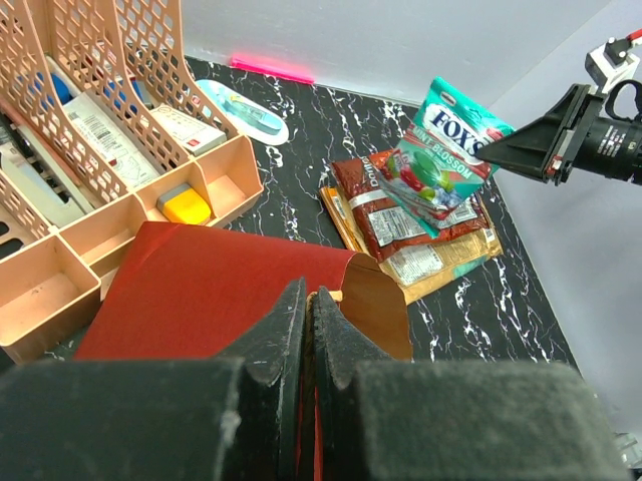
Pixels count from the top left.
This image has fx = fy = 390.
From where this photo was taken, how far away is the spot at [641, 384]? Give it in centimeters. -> 68.0 cm
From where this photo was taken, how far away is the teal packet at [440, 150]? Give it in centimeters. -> 50.4 cm
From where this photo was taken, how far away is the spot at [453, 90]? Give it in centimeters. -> 46.5 cm
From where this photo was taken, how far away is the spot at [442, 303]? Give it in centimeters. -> 64.0 cm
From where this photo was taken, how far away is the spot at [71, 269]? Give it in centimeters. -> 37.2 cm
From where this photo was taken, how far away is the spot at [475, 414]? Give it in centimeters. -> 3.0 cm
